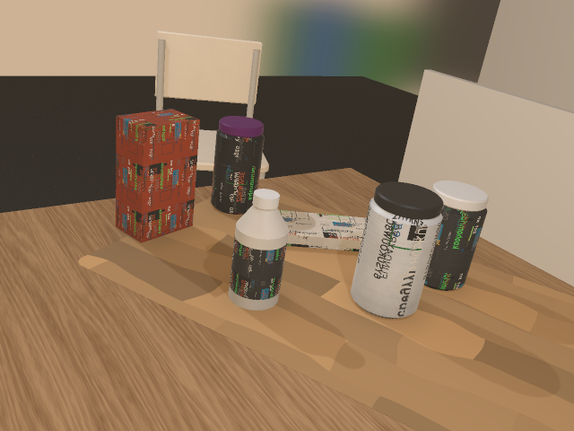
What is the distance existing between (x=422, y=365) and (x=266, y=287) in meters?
0.196

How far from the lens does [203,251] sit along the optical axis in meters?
0.761

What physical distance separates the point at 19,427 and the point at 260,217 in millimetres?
306

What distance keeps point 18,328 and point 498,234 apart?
2.956 ft

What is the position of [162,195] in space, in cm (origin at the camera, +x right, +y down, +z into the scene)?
(-17.3, -2.8, 75.7)

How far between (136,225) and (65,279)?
0.131 meters

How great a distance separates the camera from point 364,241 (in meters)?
0.660

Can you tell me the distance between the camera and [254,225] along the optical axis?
61.4 cm

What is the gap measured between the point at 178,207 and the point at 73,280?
0.190m

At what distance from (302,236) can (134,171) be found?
0.844 ft

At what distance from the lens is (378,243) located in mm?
638

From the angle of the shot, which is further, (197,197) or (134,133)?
(197,197)

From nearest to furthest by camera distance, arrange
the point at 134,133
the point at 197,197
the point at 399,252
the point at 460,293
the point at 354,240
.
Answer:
the point at 399,252
the point at 134,133
the point at 460,293
the point at 354,240
the point at 197,197

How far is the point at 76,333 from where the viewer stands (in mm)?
571

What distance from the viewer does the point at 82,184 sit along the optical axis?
2778 millimetres

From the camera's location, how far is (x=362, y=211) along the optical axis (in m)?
0.968

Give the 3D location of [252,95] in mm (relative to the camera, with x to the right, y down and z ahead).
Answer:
(-146, -507, 2300)

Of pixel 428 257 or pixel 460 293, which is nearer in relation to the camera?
pixel 428 257

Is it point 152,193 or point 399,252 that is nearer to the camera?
point 399,252

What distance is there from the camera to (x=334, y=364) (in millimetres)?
582

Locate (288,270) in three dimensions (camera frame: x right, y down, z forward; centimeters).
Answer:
(0.2, 7.6, 74.6)

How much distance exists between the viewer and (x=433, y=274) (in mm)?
740

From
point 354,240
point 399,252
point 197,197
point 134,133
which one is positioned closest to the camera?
point 399,252
